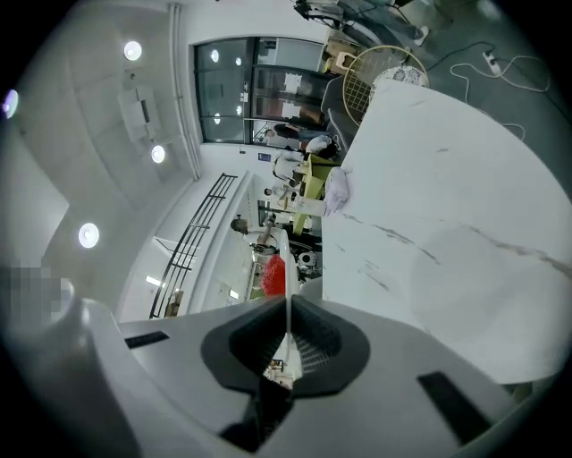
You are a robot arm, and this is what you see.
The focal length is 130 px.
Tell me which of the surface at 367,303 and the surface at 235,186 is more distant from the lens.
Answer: the surface at 235,186
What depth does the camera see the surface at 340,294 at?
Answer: about 453 mm
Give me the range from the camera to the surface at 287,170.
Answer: about 2557 mm
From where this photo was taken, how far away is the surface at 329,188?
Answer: about 536 mm
